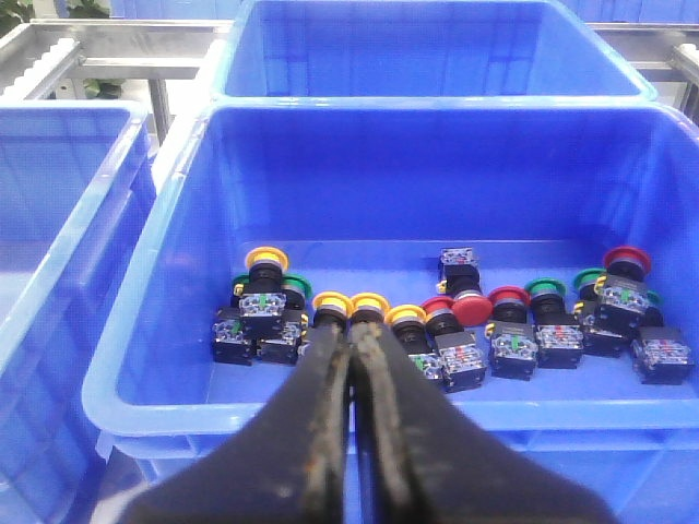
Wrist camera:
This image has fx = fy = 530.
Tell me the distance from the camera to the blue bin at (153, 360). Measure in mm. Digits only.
315
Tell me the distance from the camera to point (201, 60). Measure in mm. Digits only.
1095
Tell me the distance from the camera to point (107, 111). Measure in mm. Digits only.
476
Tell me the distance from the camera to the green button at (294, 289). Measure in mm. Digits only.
482
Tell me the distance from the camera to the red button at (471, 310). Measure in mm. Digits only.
481
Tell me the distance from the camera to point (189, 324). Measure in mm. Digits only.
389
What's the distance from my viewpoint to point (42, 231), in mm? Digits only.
562
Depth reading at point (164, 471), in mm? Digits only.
271
